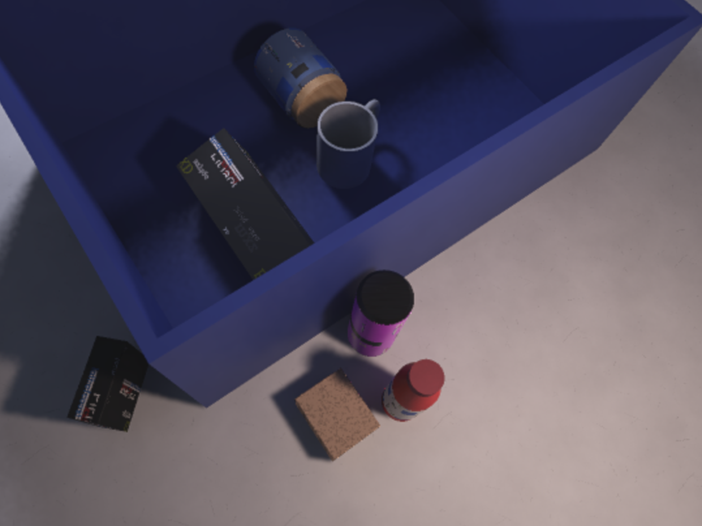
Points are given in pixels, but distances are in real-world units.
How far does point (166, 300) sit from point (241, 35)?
1.205ft

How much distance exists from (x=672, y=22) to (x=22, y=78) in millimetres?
682

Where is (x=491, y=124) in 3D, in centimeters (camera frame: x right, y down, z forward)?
(19.2, -18.9, 72.8)

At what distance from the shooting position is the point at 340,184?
66.3 centimetres

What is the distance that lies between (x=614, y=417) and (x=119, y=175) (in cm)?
64.2

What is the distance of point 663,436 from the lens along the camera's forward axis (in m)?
0.585

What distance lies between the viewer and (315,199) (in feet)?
2.178

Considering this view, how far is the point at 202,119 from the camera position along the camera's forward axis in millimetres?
698

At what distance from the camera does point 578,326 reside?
0.627 metres

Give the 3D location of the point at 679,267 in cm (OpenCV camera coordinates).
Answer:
(40.7, 0.5, 66.7)

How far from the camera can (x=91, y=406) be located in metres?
0.476

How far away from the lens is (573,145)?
616 mm

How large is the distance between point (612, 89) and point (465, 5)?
33.8cm

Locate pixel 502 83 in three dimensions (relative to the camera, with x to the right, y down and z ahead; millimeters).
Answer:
(214, -254, 757)

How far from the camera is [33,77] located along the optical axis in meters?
0.574

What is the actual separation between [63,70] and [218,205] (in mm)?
235

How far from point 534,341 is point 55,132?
0.627 meters

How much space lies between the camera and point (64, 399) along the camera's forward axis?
0.555 m
